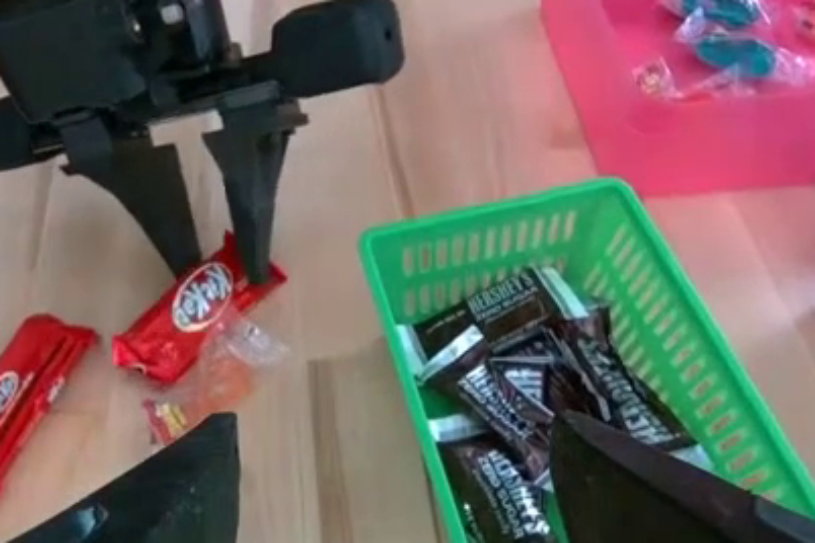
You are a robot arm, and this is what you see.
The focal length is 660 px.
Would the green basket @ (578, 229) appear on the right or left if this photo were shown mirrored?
left

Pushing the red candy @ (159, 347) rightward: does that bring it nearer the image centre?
yes

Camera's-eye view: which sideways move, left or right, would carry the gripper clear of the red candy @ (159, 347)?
right

